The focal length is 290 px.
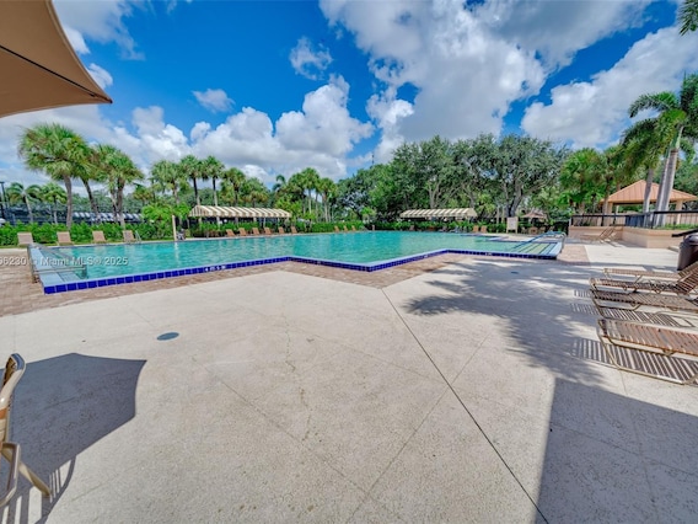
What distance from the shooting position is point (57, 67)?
7.93 feet

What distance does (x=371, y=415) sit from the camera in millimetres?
2361

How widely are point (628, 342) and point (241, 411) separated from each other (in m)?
4.19

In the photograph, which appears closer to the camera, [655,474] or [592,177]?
[655,474]

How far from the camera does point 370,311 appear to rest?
4.85 m

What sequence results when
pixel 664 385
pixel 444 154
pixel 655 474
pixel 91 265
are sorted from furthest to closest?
pixel 444 154, pixel 91 265, pixel 664 385, pixel 655 474

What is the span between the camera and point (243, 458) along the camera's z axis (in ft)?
6.53

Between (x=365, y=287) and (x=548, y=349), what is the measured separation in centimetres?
382

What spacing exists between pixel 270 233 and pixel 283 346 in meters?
26.9

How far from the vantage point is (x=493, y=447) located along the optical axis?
1.97 m

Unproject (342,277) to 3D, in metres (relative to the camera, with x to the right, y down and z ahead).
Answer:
(-0.15, 0.41, 7.65)

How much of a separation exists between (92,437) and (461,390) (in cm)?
301

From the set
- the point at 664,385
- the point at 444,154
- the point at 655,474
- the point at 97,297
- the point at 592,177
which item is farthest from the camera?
the point at 444,154

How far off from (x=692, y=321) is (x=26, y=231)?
90.0ft

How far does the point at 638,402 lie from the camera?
2.33 m

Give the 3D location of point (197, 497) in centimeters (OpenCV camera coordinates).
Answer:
(-88, 138, 173)

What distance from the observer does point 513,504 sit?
1.56 meters

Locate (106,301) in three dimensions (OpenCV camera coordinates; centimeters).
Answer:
(-457, 75, 566)

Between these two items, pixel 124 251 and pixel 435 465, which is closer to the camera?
pixel 435 465

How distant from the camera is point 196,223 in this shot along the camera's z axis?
1212 inches

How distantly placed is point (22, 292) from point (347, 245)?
1590 centimetres

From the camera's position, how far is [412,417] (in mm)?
2313

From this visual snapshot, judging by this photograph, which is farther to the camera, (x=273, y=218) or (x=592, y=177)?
(x=273, y=218)
